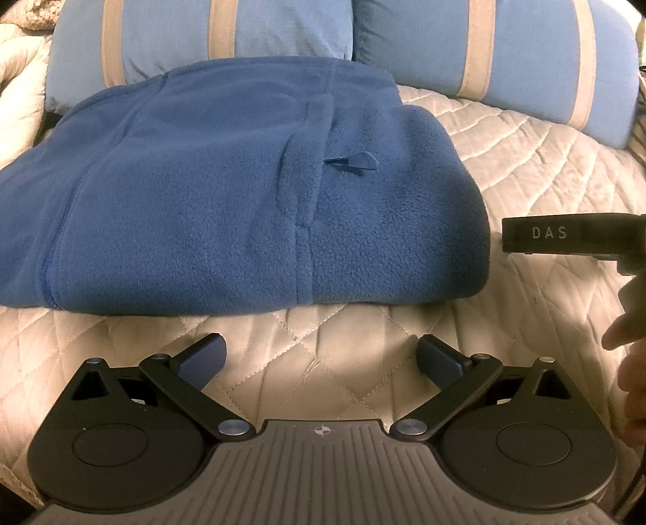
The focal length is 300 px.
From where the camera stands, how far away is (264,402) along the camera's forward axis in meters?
0.116

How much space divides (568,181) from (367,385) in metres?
0.232

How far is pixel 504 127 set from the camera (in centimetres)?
23.6

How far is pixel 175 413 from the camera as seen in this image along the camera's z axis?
2.41 inches

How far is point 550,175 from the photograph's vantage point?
18.5 centimetres

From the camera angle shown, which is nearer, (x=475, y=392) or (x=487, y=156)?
(x=475, y=392)

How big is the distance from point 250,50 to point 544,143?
0.370 meters

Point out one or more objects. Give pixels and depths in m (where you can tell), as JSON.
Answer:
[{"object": "quilted beige cover", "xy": [323, 364], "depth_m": 0.126}, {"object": "blue fleece jacket", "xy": [226, 194]}]

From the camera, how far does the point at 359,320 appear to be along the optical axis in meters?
0.136

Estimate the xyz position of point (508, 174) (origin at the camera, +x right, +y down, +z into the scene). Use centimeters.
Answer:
(13.6, -7.1, 18.2)

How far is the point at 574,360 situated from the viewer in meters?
0.113

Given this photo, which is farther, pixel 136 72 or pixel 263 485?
pixel 136 72

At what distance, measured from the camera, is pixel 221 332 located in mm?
132

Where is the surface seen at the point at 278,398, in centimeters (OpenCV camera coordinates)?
(-1.8, 5.2, 11.7)

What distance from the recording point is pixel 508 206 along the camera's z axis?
6.32 inches

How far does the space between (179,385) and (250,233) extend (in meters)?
0.070

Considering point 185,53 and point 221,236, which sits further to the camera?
point 185,53

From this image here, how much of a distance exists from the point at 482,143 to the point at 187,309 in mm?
245
